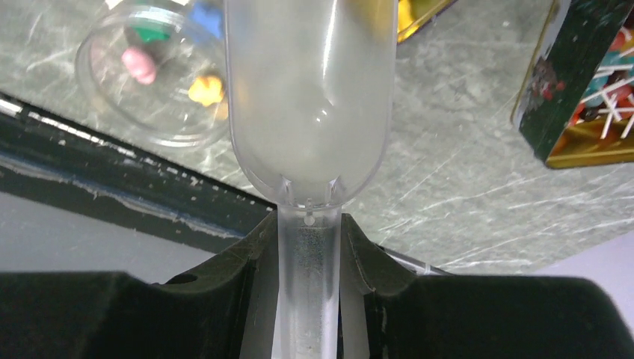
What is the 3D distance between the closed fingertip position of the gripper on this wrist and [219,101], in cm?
14.9

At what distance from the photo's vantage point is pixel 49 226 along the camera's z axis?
1.155ft

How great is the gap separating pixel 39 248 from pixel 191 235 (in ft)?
0.619

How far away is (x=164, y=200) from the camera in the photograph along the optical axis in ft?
1.088

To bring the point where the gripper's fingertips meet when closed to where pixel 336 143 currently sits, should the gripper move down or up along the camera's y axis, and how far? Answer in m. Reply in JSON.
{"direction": "up", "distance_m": 0.031}

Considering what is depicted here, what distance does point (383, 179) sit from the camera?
0.324 m

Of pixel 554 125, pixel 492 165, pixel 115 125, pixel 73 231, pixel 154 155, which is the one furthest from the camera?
pixel 73 231

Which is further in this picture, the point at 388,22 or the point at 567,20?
the point at 567,20

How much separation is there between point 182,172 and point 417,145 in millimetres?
220

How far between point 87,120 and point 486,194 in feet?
1.255

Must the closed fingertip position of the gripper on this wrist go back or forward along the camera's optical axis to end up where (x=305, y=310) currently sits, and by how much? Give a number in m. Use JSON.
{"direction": "back", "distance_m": 0.021}

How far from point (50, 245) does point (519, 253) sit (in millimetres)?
602

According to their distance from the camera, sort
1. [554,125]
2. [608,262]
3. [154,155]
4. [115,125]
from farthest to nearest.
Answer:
[608,262]
[154,155]
[115,125]
[554,125]

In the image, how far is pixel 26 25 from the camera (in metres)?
0.205

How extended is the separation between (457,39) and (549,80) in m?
0.069

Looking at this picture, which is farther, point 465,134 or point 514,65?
point 465,134

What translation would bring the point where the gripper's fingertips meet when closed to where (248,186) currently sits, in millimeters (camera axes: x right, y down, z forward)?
(-68, -10, 174)

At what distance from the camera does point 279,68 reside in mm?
106

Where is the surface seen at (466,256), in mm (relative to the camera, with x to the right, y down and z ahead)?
(201, 110, 451)

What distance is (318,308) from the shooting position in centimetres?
12.8

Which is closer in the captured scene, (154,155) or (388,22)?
(388,22)

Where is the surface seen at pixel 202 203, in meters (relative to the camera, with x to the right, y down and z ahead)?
(-0.125, 0.026, 0.337)

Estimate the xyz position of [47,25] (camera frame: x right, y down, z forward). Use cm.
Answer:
(-17.6, -9.8, 20.5)

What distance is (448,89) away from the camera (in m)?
0.252

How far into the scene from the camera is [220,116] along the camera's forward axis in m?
0.261

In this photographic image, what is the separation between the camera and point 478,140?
11.56 inches

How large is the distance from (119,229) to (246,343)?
358 millimetres
